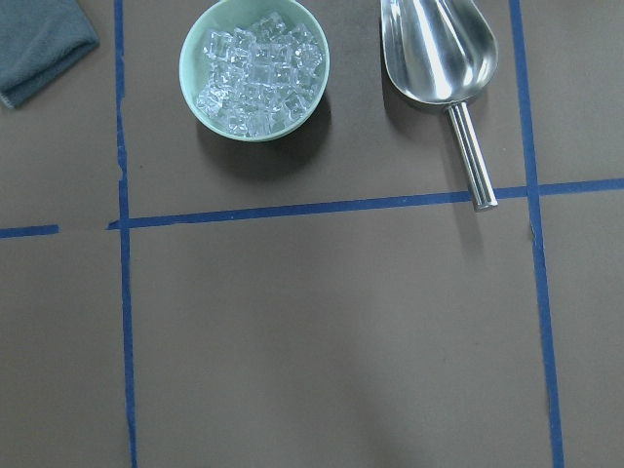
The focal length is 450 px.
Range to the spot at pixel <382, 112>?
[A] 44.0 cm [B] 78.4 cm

A

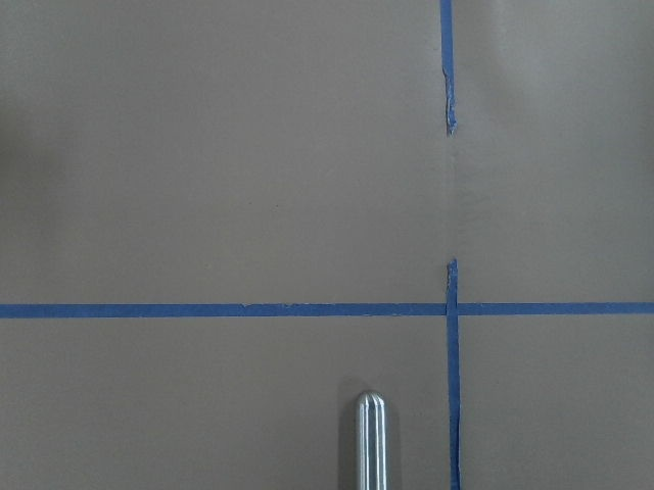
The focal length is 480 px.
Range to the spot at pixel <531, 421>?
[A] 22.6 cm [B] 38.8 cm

B

